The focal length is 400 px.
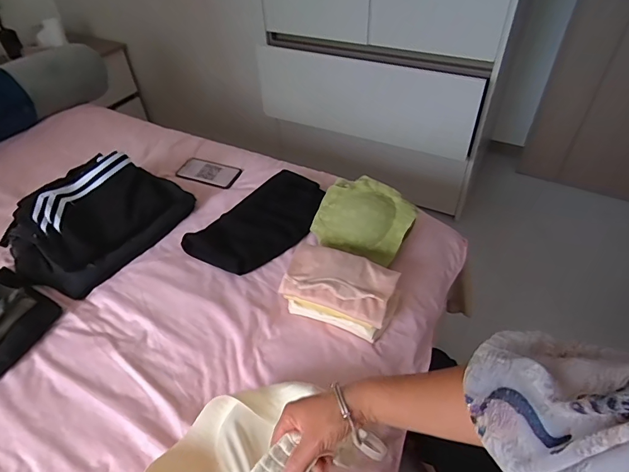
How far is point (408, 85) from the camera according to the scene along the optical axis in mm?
1283

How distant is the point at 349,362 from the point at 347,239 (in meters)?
0.246

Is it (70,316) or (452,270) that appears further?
(452,270)

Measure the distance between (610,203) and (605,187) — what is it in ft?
0.225

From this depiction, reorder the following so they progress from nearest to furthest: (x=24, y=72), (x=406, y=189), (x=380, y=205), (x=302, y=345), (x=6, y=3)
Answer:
(x=302, y=345), (x=380, y=205), (x=24, y=72), (x=406, y=189), (x=6, y=3)

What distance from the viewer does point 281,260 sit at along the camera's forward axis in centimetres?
81.2

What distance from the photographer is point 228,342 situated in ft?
2.243

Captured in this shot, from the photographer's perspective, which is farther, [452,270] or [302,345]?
[452,270]

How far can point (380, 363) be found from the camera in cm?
64.3

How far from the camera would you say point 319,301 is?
679 mm

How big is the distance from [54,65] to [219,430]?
3.907 feet

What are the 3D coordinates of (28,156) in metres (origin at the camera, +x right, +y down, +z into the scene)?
(-0.821, -0.228, 1.158)

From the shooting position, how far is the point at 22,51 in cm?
166.0

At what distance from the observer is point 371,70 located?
129.6 cm

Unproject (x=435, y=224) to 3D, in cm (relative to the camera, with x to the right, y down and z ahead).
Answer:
(26.5, -2.5, 88.2)

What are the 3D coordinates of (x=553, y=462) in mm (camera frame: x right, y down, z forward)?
(193, 183, 325)

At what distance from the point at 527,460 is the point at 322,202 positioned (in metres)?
0.571

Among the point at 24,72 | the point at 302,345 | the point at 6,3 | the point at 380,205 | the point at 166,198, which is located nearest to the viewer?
the point at 302,345

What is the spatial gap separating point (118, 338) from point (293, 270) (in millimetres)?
325

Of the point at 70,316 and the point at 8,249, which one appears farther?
the point at 8,249

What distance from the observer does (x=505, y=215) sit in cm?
157.5

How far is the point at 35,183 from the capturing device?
1.076 m

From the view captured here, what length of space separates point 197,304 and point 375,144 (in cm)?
96.1
